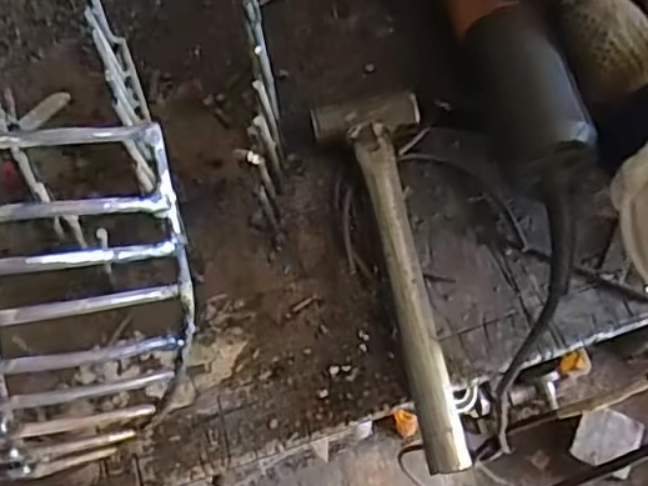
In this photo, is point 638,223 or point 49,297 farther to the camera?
point 49,297

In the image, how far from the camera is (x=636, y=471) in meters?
1.221

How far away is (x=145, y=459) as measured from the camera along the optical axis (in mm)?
408

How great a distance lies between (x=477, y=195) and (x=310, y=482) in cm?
90.2

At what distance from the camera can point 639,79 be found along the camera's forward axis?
392 millimetres

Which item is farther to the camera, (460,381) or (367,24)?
(367,24)

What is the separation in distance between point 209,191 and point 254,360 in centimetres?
12.1

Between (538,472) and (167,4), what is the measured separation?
1.028 metres

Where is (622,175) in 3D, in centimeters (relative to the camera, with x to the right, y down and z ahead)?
(15.9, -3.6, 37.8)

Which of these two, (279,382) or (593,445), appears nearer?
(279,382)

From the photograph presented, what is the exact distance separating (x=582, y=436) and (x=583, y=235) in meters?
0.838

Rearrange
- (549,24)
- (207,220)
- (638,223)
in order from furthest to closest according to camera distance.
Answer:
1. (207,220)
2. (549,24)
3. (638,223)

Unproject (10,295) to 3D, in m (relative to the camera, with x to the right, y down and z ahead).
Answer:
(-0.178, 0.030, 0.406)

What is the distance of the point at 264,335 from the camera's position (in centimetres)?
44.0

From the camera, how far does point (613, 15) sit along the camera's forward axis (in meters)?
0.400

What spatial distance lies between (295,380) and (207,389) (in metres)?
0.052

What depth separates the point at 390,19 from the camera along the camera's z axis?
1.736ft

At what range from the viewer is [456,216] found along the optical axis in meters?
0.475

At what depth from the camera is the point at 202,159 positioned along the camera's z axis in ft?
1.605

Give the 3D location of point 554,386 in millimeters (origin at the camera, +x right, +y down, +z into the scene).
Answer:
(394, 245, 1219)

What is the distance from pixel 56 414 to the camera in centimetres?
42.1

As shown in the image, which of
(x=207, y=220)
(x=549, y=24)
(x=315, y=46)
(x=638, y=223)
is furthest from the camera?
(x=315, y=46)

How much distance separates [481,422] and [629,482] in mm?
278
